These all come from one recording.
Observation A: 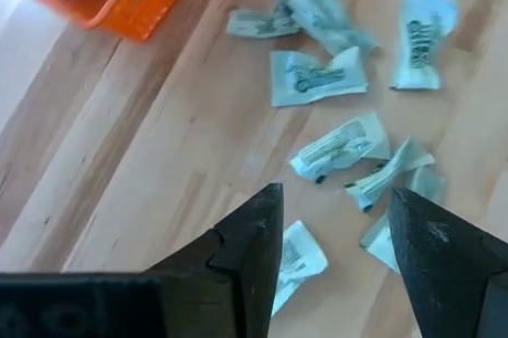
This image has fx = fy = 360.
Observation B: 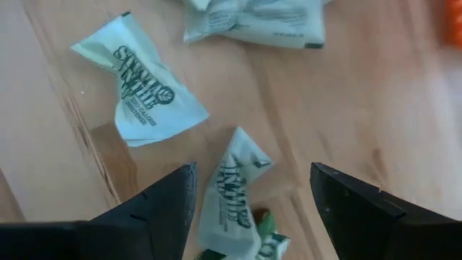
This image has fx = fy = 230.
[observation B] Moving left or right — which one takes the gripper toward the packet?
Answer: Left
